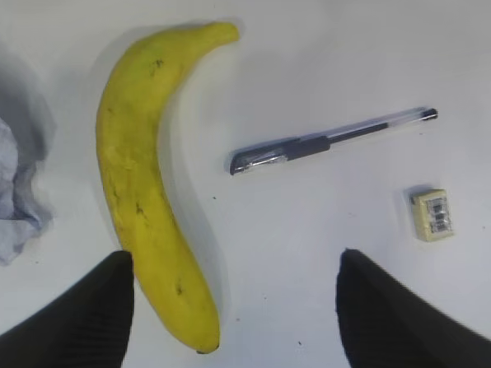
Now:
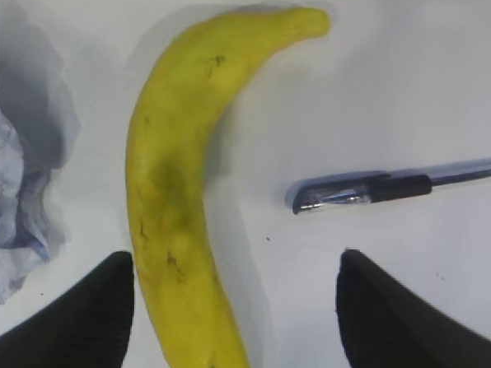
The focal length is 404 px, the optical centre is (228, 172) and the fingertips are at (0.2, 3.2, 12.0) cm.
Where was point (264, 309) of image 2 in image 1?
[217, 254]
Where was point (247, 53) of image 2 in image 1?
[180, 57]
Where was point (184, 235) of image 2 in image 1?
[147, 191]
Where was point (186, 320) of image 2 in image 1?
[155, 256]
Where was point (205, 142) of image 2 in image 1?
[156, 124]
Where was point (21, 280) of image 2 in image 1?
[21, 246]
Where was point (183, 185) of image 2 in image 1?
[143, 155]
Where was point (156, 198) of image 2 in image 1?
[123, 166]
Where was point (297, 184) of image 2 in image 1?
[232, 153]
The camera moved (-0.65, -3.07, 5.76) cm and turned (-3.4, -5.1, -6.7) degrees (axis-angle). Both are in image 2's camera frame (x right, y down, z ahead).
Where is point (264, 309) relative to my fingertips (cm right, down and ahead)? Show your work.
Same point in image 1: (217, 254)
Lens distortion: small
With the camera's turn undone = (217, 254) rotated by (3.4, 5.1, 6.7) degrees = (245, 230)
Disparity in y = 230 - 309 = -79 px
Pixels from centre = 230 - 172 = 58 px
Depth = (focal length × move down - pixels from centre × move ahead) / disparity = (404 × (-3.07) - 58 × 5.76) / (-79) = (-1240.28 - 334.08) / (-79) = -1574.36 / (-79) = 19.9 cm
Right of the camera = (x - centre x) × depth / focal length = (264 - 228) × 19.9 / 404 = 1.8 cm
Down from the camera = (y - centre y) × depth / focal length = (309 - 172) × 19.9 / 404 = 6.7 cm
From the fingertips = (right, down, depth) - fingertips = (1.8, 6.7, 19.9) - (0.2, 3.2, 12.0) = (1.6, 3.5, 7.9) cm
Between the fingers? no
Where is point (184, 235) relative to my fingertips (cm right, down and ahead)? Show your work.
Same point in image 1: (147, 191)
Lens distortion: small
With the camera's turn undone = (147, 191) rotated by (3.4, 5.1, 6.7) degrees = (184, 160)
Disparity in y = 160 - 235 = -75 px
Pixels from centre = 160 - 172 = -12 px
Depth = (focal length × move down - pixels from centre × move ahead) / disparity = (404 × (-3.07) - (-12) × 5.76) / (-75) = (-1240.28 - (-69.12)) / (-75) = -1171.16 / (-75) = 15.6 cm
Right of the camera = (x - centre x) × depth / focal length = (184 - 228) × 15.6 / 404 = -1.7 cm
Down from the camera = (y - centre y) × depth / focal length = (235 - 172) × 15.6 / 404 = 2.4 cm
From the fingertips = (right, down, depth) - fingertips = (-1.7, 2.4, 15.6) - (0.2, 3.2, 12.0) = (-1.9, -0.8, 3.6) cm
Between the fingers? no
